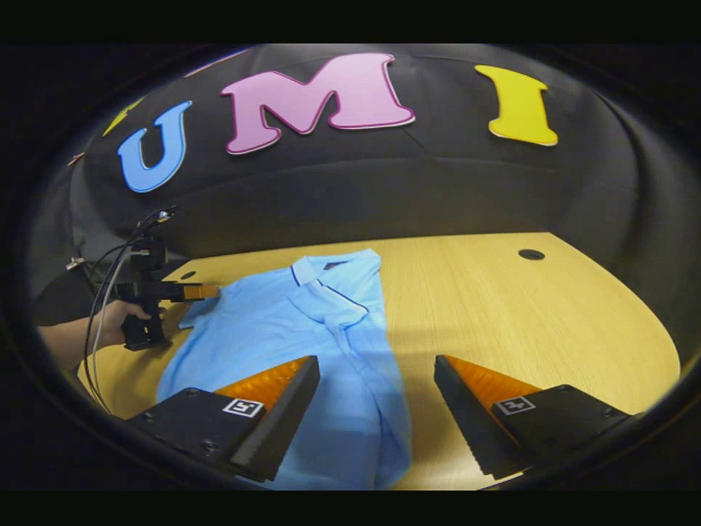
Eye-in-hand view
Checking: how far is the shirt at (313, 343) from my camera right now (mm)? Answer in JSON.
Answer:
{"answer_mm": 241}
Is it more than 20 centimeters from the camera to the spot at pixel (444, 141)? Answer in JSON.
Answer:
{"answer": true}
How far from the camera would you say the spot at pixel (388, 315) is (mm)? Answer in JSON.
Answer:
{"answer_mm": 274}
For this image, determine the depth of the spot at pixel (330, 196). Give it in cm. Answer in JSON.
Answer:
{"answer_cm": 47.2}
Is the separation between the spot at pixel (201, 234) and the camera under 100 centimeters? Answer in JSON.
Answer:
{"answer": true}
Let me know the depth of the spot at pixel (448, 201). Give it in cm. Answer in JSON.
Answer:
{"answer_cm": 44.3}
